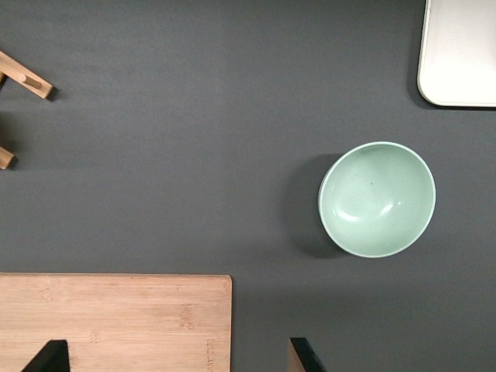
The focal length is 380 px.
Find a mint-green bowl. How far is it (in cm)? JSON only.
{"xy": [379, 189], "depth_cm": 46.9}
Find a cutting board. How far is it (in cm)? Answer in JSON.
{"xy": [148, 337], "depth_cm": 49.7}
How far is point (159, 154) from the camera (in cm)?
47.2
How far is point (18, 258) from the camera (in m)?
0.493
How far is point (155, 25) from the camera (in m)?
0.446
